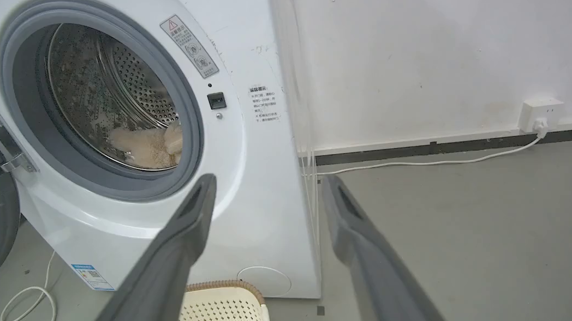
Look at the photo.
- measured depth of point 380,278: 7.1 cm
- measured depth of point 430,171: 89.7 cm
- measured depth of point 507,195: 76.2 cm
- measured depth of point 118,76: 62.9 cm
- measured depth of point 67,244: 55.3 cm
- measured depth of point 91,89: 55.2 cm
